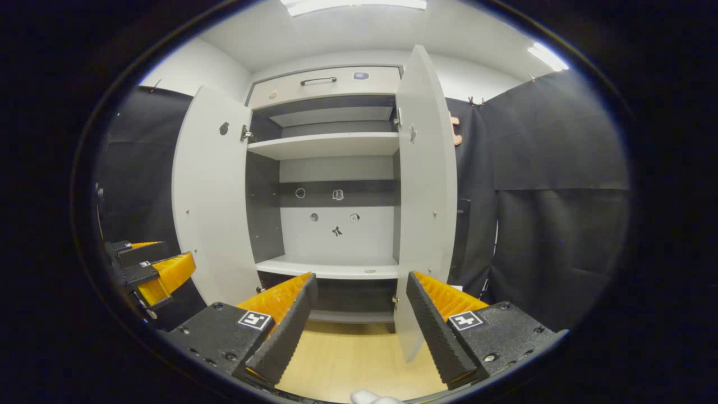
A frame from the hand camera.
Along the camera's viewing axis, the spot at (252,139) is 48.9 centimetres out.
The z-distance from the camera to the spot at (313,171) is 76.0 centimetres.
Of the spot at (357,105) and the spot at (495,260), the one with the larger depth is the spot at (495,260).
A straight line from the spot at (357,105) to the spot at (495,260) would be 131.1 centimetres long.
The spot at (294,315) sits 8.5 centimetres from the camera.
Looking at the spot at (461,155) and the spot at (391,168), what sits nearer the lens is the spot at (391,168).
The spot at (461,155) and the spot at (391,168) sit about 56.4 centimetres from each other.
